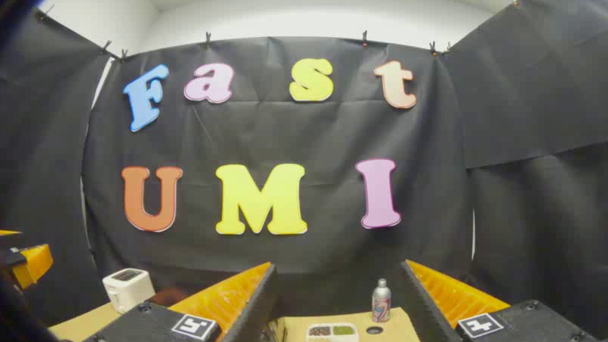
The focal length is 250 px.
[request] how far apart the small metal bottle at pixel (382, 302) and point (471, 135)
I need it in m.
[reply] 0.848m or so.
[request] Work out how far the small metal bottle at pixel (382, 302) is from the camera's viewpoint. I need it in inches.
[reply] Close to 25.7in.
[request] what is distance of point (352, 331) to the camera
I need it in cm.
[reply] It's 59.6cm away.
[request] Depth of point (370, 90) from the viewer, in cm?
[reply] I'd estimate 95.5cm.
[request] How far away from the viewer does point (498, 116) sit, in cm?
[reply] I'd say 69.7cm.
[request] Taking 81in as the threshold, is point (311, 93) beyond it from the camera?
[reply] No.
